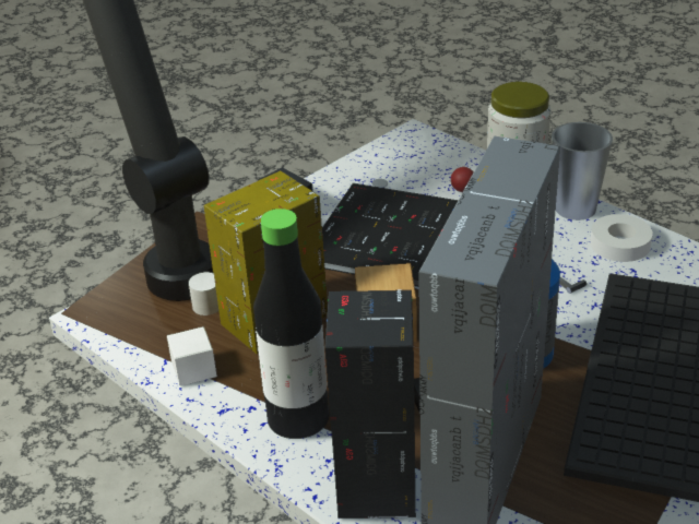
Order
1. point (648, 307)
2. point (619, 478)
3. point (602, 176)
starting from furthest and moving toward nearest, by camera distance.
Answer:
point (602, 176) → point (648, 307) → point (619, 478)

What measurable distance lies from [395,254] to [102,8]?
0.418 metres

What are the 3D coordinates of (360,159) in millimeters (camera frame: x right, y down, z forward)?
(15, -134, 1463)

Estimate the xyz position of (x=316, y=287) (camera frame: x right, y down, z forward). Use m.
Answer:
(-0.035, 0.027, 1.167)

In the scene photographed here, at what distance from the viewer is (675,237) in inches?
50.83

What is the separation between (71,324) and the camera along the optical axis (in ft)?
3.971

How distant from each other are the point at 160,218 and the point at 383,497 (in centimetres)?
41.1

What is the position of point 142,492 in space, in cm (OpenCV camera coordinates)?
(-39.9, 44.6, 216.2)

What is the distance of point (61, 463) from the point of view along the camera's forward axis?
2.236 m

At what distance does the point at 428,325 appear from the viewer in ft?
2.652

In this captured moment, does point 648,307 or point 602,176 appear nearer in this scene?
point 648,307

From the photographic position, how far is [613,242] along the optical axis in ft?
4.118

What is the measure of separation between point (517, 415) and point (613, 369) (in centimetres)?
17.4

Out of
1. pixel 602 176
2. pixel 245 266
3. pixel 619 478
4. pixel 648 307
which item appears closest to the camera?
pixel 619 478

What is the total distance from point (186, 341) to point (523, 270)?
0.404 meters

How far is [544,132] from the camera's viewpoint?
1.325 metres

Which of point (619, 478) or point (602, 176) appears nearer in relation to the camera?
point (619, 478)

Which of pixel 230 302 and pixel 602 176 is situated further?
pixel 602 176

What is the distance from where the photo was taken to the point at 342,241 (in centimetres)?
129.3

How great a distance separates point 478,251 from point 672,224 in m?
2.143

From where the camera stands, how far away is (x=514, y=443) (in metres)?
0.975

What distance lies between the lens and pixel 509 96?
131.8 centimetres

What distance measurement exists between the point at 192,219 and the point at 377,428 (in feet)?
1.308
